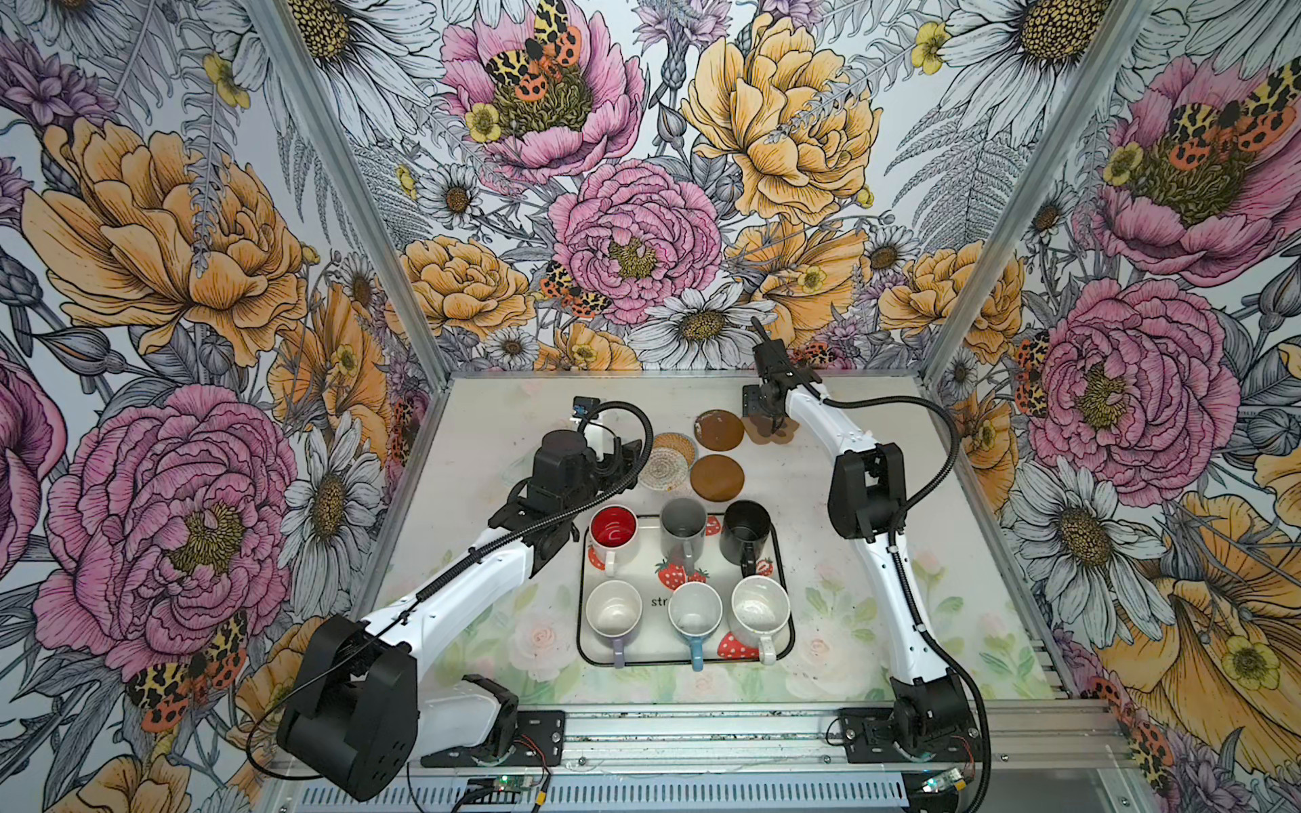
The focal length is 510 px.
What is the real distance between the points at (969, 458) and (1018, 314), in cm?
32.9
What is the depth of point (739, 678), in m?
0.808
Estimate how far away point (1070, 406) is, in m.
0.860
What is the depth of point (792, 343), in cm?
122.7
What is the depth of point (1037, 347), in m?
0.939
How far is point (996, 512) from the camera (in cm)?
105.1
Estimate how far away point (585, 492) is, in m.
0.700
